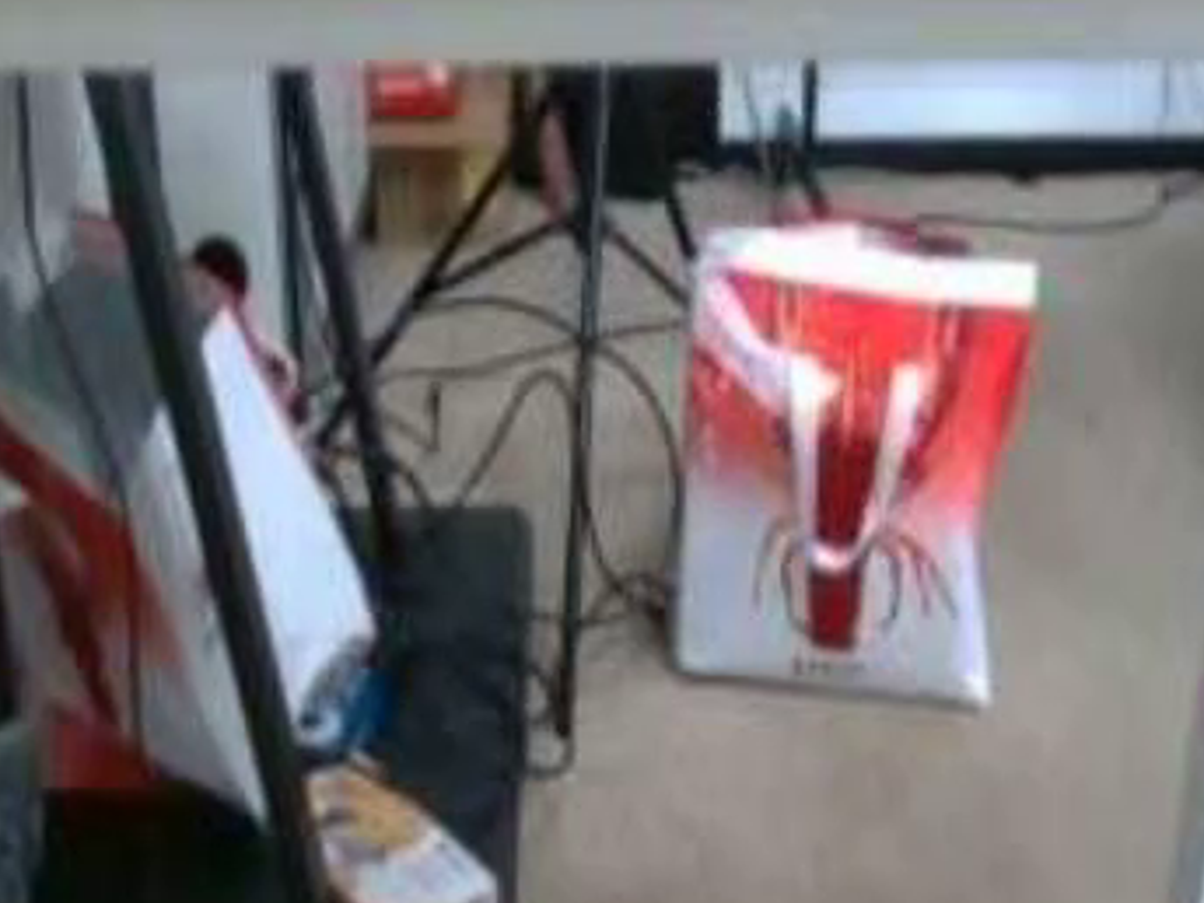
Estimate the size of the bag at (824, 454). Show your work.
Actual size ≈ 26.2 cm
Opposite edges: (687, 439), (990, 473)
Size in the image = √((990 − 687)² + (473 − 439)²) = 305 px
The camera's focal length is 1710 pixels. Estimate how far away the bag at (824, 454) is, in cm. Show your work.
Depth = focal length × actual size / size in the image = 1710 × 26.2 / 305 = 146.9 cm
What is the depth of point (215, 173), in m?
1.538
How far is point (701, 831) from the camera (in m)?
1.398
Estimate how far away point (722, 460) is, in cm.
151.0
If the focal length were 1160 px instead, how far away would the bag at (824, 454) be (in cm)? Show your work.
Depth = focal length × actual size / size in the image = 1160 × 26.2 / 305 = 99.6 cm
